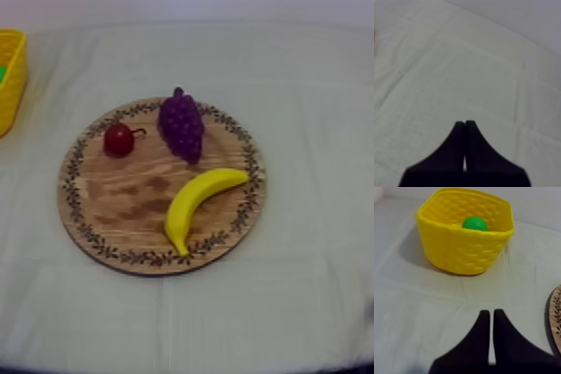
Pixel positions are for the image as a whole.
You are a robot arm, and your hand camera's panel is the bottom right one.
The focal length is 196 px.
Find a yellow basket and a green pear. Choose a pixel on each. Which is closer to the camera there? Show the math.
Yellow basket: pixel (463, 250), depth ≈ 34.8 cm
Green pear: pixel (475, 224), depth ≈ 45.0 cm
Compare the depths: 34.8 < 45.0
Answer: yellow basket
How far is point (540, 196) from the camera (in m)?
0.595
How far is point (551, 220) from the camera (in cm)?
64.9
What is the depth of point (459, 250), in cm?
35.0
